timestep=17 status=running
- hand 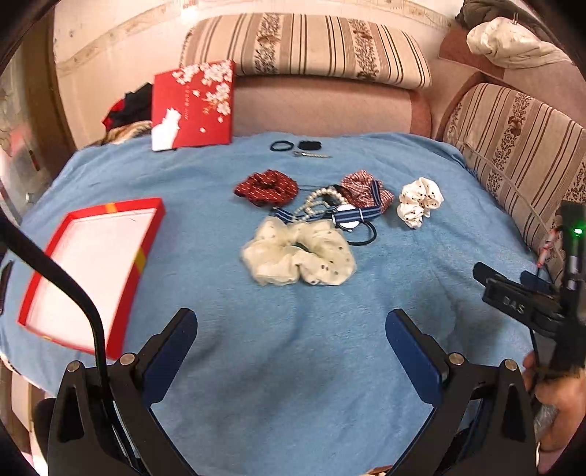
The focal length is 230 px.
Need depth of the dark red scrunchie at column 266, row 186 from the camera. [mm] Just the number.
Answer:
322
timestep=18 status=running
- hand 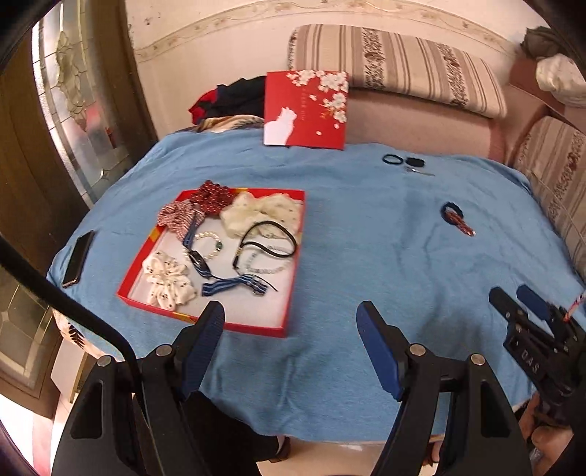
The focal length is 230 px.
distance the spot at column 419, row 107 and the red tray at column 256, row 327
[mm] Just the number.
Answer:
738
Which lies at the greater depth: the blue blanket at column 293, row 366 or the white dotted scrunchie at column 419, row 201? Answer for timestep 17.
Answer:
white dotted scrunchie
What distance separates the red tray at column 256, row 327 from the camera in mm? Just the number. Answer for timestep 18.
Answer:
239
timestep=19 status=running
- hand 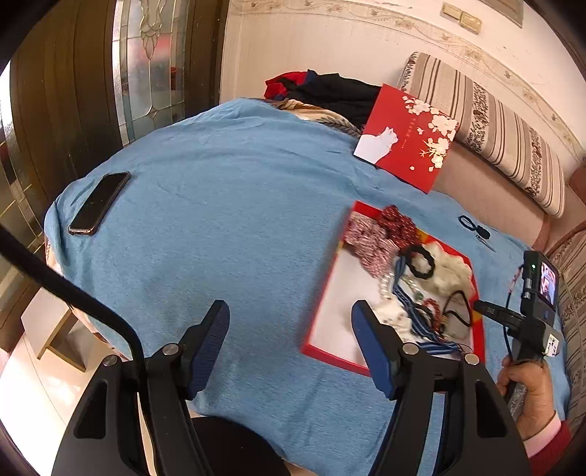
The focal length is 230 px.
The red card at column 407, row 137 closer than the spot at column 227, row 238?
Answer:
no
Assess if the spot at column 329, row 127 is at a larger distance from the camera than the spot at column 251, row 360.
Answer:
yes
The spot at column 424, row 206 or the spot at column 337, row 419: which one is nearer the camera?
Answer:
spot at column 337, row 419
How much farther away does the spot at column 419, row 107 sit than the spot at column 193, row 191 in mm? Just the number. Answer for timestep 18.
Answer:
87
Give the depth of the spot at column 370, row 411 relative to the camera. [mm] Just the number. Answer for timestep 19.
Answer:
180
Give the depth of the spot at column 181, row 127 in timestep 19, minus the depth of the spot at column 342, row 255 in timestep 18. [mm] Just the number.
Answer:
187
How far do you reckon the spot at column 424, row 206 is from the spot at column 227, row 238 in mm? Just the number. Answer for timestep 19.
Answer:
438
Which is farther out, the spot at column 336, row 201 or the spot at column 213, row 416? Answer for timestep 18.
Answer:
spot at column 336, row 201
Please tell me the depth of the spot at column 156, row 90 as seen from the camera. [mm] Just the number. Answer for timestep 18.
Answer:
878
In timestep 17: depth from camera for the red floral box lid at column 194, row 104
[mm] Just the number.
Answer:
458
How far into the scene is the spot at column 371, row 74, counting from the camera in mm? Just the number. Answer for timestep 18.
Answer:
477
